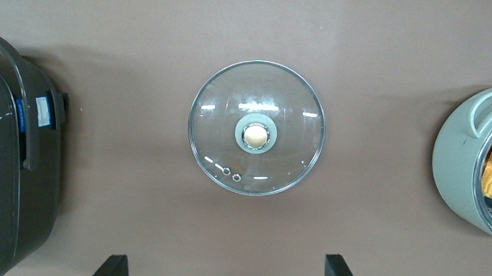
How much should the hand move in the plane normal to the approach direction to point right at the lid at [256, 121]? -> right by 23 mm; up by 52 mm
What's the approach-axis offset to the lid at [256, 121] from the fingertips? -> 394 mm
